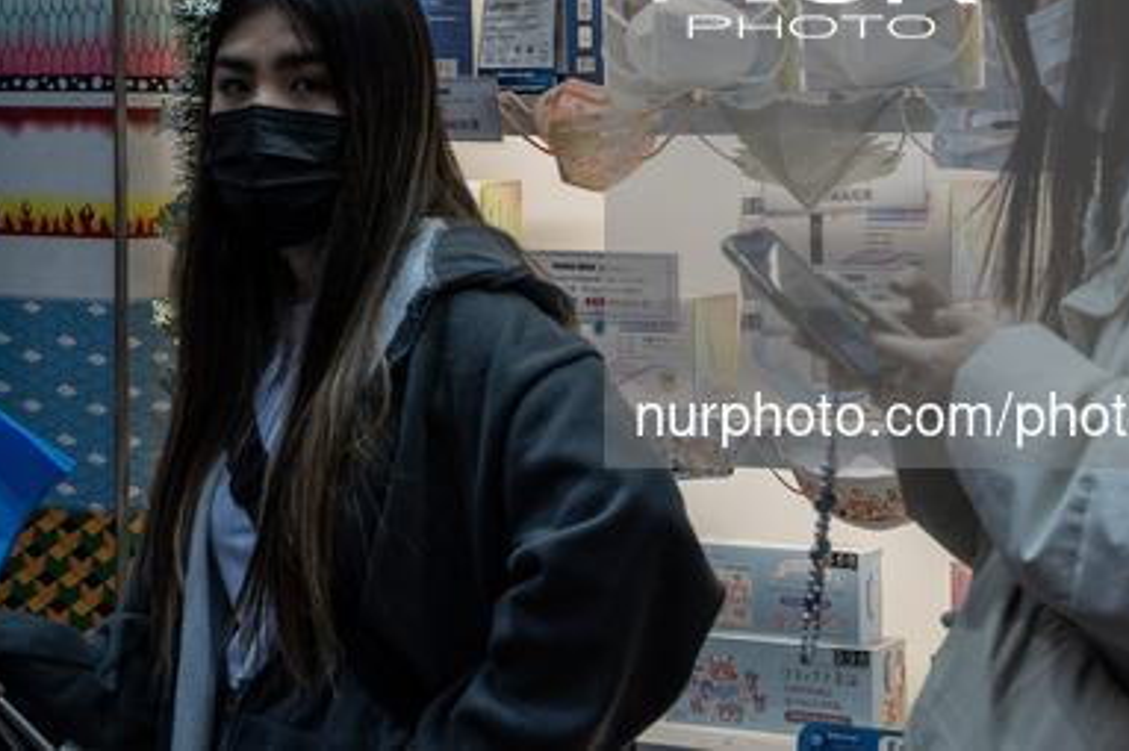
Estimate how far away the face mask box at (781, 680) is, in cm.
300.4
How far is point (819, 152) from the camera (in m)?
2.824
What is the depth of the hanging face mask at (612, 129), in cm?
307.9
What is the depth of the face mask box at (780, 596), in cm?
301.6
